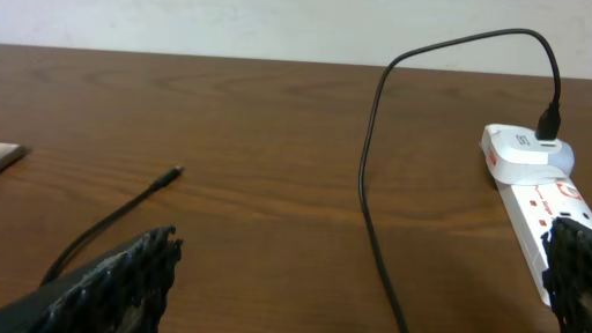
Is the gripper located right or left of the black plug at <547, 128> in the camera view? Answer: left
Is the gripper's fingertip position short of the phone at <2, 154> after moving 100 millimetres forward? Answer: yes
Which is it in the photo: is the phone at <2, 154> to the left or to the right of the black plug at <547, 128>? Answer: left
